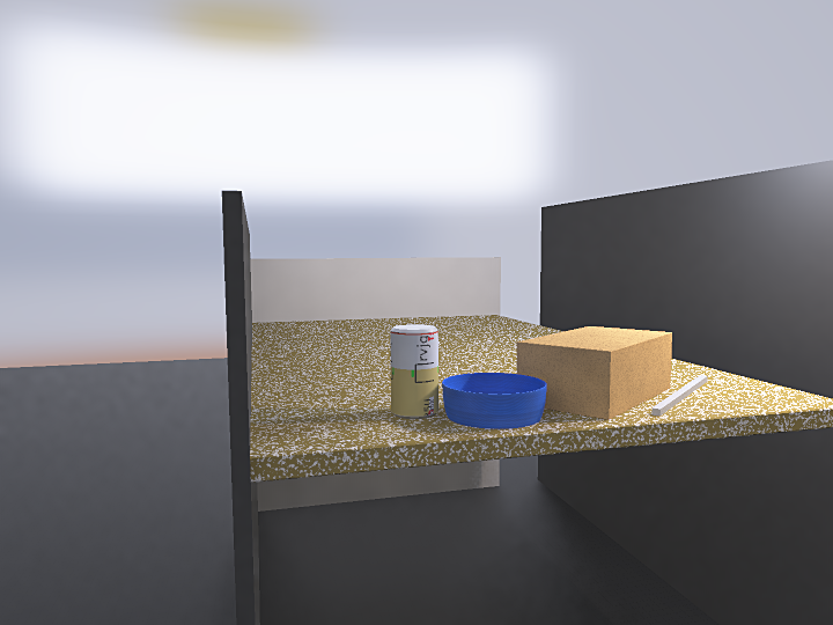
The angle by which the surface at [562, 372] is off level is 90°.
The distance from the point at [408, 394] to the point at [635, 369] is 33.3 cm.
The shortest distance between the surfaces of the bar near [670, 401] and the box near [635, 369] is 2.5 cm.
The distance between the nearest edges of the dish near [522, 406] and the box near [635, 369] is 0.7 cm.
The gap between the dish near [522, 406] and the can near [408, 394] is 0.6 cm.
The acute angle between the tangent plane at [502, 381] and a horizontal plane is 87°.
